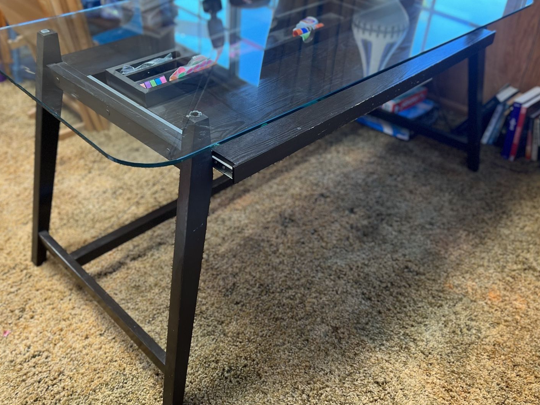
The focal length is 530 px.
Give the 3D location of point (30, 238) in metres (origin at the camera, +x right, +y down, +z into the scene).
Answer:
(-0.72, 0.11, 1.62)

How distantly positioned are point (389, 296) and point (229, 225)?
0.54 m

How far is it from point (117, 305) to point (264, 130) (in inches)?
22.5

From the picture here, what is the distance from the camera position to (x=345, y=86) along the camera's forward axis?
110cm

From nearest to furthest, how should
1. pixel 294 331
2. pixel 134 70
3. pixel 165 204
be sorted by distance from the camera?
pixel 134 70 < pixel 294 331 < pixel 165 204

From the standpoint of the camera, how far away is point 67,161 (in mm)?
1959

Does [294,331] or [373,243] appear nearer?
[294,331]

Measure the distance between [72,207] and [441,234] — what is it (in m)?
1.19

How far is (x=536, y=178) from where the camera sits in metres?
1.92

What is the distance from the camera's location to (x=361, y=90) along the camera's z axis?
1.13m

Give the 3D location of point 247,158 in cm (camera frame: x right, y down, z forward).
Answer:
(-4, -8, 94)

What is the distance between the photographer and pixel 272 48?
4.29ft

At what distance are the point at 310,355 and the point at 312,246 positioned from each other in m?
0.39

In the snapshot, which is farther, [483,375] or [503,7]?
[503,7]

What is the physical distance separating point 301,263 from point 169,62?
69cm

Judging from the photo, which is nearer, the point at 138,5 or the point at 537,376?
the point at 537,376

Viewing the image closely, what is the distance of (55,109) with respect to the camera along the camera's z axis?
104 centimetres

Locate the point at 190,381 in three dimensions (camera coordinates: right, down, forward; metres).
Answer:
(-0.18, 0.41, 1.24)

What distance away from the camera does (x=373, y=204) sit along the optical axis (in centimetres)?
177

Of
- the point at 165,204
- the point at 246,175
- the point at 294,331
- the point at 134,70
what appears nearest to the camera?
the point at 246,175

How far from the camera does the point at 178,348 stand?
3.57 ft

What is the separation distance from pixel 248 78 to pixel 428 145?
1.16 meters

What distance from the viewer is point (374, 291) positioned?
1458mm
